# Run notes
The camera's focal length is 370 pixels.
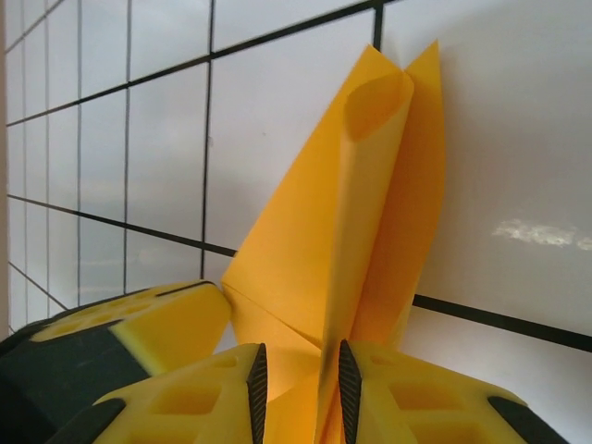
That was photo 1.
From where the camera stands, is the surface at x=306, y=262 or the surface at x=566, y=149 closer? The surface at x=566, y=149
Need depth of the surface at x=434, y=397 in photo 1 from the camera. 70 mm
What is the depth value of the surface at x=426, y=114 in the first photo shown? 112 mm
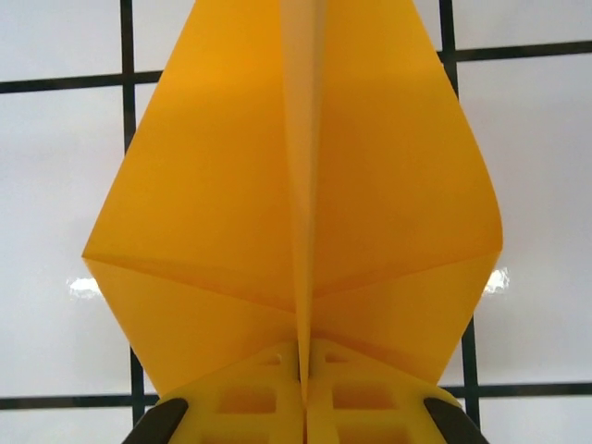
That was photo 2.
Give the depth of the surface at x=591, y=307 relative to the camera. 106 mm
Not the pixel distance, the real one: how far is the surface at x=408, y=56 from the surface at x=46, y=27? 115 mm
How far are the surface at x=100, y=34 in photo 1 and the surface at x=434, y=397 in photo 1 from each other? 339 mm
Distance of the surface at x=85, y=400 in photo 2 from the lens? 112 mm
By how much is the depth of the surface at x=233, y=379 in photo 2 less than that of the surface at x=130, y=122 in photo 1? 185 mm
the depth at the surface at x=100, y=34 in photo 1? 288 mm
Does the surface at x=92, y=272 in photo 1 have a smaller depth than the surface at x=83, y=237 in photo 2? No
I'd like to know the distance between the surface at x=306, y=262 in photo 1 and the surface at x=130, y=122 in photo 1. 195 mm
